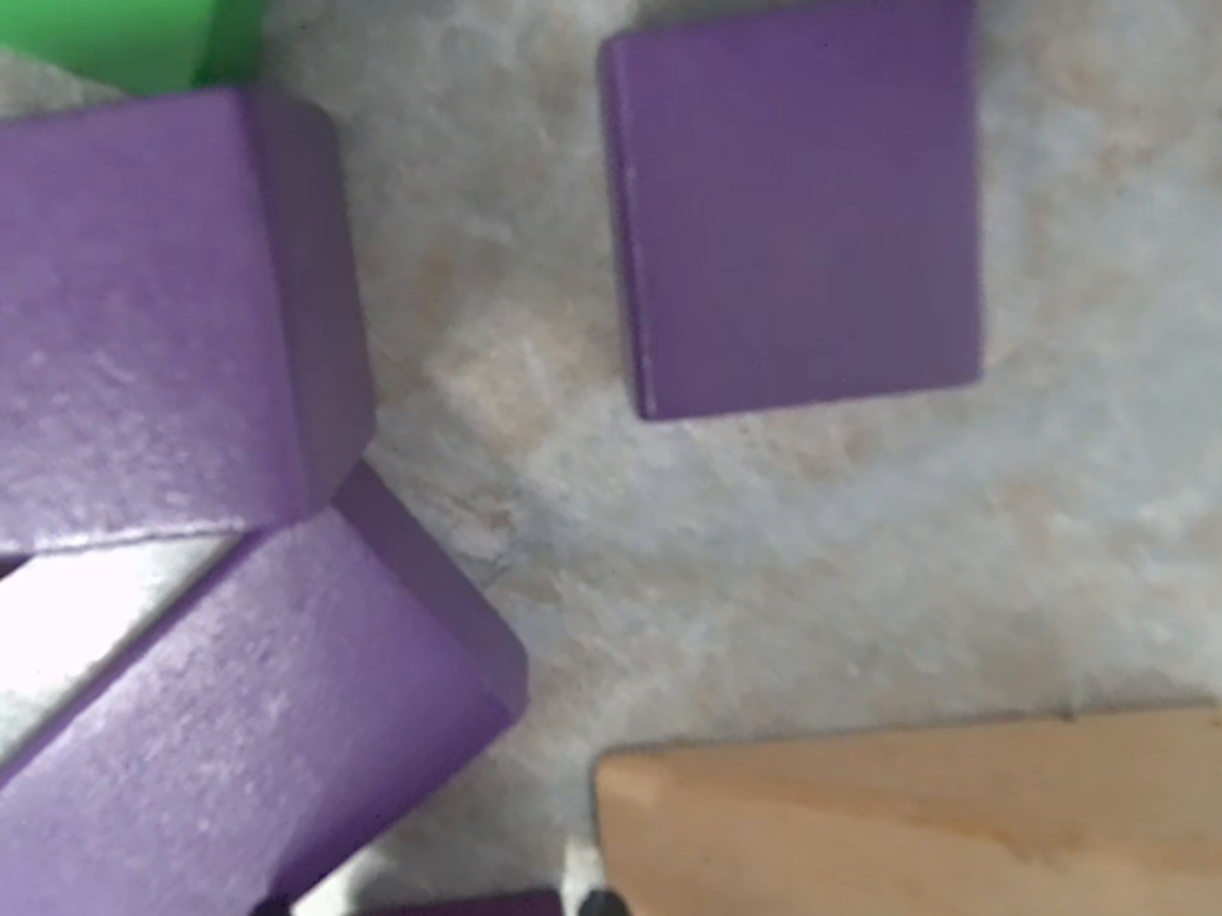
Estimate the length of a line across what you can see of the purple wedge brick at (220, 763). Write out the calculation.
Physical size ≈ 2.7 cm
Endpoints: (126, 655), (321, 879)
Size in the image = sqrt((321 - 126)^2 + (879 - 655)^2) = 297 px
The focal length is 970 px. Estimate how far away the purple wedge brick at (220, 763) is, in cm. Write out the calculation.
Distance from the camera = focal length * physical size / size in the image = 970 * 2.7 / 297 = 8.8 cm
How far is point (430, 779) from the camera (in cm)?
8.9
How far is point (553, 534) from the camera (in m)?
0.093
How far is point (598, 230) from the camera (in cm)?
8.8
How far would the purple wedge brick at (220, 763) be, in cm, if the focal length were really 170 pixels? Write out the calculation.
Distance from the camera = focal length * physical size / size in the image = 170 * 2.7 / 297 = 1.5 cm
